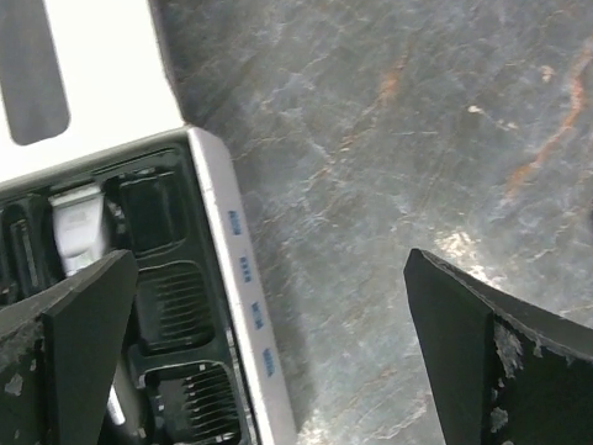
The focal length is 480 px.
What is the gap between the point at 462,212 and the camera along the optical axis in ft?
1.015

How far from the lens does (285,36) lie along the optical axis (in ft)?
1.077

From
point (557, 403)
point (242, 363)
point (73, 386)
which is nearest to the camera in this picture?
point (557, 403)

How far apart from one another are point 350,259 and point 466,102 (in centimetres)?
12.5

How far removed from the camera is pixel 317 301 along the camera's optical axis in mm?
326

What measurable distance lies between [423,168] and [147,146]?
6.88 inches

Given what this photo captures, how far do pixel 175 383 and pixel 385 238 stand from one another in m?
0.160

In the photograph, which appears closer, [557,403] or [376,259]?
[557,403]

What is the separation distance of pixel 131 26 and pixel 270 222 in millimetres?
152

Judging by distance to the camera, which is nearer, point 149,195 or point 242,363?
point 242,363

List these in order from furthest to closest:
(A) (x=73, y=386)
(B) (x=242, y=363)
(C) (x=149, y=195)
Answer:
(C) (x=149, y=195) → (B) (x=242, y=363) → (A) (x=73, y=386)

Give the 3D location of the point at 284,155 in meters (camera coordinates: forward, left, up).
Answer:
(0.329, 0.009, 0.046)

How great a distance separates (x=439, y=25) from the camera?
311 mm

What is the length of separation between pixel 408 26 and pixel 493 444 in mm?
279

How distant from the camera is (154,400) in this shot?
301mm

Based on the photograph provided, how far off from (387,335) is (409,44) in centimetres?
19.1

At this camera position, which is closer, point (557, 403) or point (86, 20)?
point (557, 403)

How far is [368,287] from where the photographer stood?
0.320 metres

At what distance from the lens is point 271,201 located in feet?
1.085

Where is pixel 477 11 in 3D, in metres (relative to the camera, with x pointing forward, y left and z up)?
(0.307, -0.117, 0.136)

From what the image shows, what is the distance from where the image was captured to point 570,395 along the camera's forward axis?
7.2 centimetres

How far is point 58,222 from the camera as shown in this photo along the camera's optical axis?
0.315 metres

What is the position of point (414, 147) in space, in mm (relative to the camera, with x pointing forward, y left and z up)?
(314, -77, 49)
